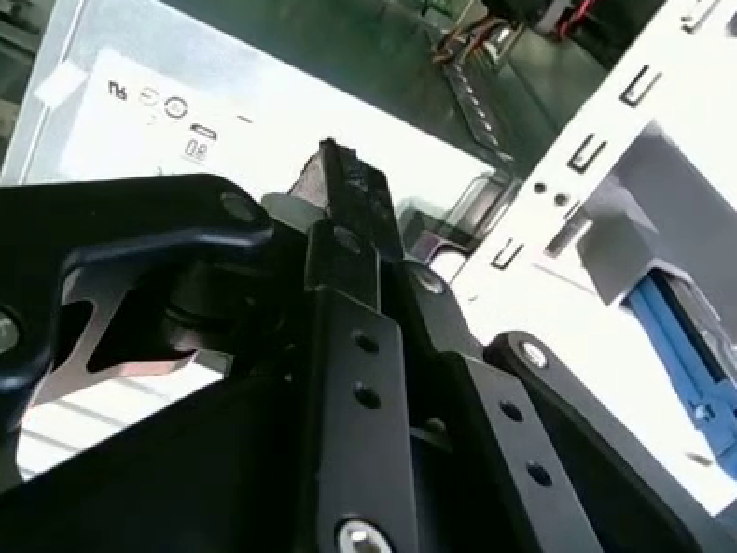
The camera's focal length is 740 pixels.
Q: How far away from the viewer does pixel [142, 436] sit in cm?
A: 7.6 cm.
Q: Depth of pixel [15, 49] from the viewer in cm?
A: 33.5 cm.
Q: Need to know the nearer one: pixel [226, 537] or pixel [527, 213].
A: Pixel [226, 537].
Q: Based on this photo, what's the distance between pixel [459, 344] and pixel [47, 365] in cm?
A: 6.4 cm.
Q: Give me the range from the camera to pixel [594, 161]. Answer in cm.
A: 20.8 cm.
